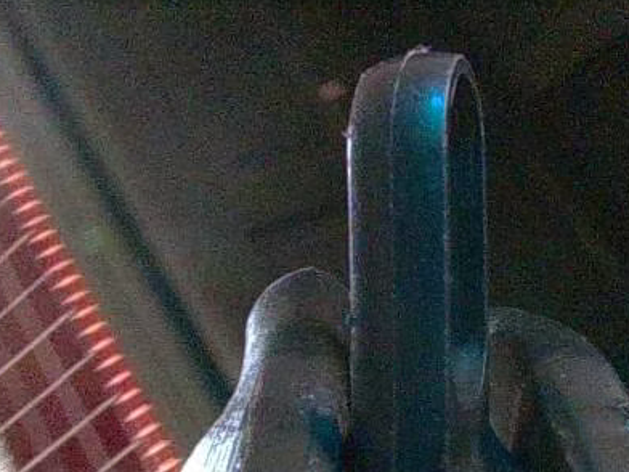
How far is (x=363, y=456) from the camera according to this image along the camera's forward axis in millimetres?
65

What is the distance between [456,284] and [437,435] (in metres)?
0.01

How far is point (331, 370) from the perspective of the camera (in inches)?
2.74

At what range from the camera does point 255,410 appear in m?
0.06

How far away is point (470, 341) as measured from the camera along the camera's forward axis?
2.61 inches

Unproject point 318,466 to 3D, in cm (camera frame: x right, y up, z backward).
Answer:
(0.0, -2.1, -5.9)

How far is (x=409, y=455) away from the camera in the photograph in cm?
6.3

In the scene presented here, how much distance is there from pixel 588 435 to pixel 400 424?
0.02 meters

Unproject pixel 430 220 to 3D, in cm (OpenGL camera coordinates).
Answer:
(1.2, 0.1, -6.4)

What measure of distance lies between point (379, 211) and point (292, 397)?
0.067ft

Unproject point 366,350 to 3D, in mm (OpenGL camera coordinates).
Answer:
(5, -12, -66)

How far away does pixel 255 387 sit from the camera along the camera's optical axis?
0.220 feet

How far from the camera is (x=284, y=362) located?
7.0 cm

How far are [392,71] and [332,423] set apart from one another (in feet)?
0.12

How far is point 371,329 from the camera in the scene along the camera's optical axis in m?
0.07

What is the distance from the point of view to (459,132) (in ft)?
0.23

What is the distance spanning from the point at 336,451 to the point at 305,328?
0.02 metres
